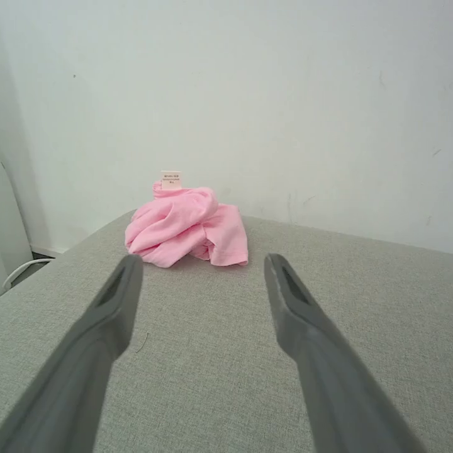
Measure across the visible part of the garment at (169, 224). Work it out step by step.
Physical span ≈ 14.4 cm
Opposite edges: (129, 224), (242, 224)
Span in pixels = 242 − 129 = 113 px
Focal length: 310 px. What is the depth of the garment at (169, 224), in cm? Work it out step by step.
Distance from the camera = focal length × physical span ÷ span in pixels = 310 × 14.4 ÷ 113 = 39.5 cm
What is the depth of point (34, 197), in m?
0.96
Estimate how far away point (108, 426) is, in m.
0.22
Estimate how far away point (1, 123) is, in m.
0.87
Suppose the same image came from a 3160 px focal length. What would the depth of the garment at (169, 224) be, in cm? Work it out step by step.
Distance from the camera = focal length × physical span ÷ span in pixels = 3160 × 14.4 ÷ 113 = 402.7 cm
